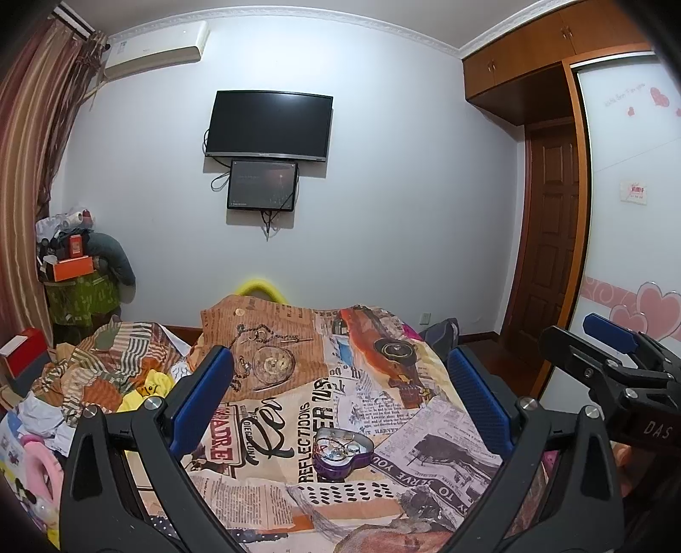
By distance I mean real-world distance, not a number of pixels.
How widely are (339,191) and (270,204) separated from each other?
0.433 metres

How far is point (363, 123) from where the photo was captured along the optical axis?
1.490 metres

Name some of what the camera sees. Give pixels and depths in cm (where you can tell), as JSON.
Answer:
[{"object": "purple heart-shaped tin", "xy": [342, 453], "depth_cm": 34.1}, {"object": "newspaper-print bedspread", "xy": [383, 408], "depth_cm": 49.2}, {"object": "red box", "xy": [23, 353]}]

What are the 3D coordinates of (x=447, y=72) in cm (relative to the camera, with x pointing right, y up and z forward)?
(85.3, 161.8, 149.6)

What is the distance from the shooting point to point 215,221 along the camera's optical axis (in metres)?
1.432

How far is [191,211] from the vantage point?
1378 millimetres

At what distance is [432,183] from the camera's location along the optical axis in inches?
66.35

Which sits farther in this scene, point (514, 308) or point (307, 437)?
point (514, 308)

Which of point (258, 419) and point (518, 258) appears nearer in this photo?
point (258, 419)

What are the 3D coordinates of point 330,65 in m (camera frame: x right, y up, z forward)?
(-0.067, 1.394, 1.339)

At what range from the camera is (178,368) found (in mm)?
687

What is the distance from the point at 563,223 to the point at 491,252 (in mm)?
702

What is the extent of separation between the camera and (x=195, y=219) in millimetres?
1396

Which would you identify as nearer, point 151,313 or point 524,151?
point 151,313

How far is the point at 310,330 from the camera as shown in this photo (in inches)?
35.62

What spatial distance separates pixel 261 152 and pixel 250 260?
0.658 meters

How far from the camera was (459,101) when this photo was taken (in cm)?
157.7

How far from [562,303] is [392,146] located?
168.3cm
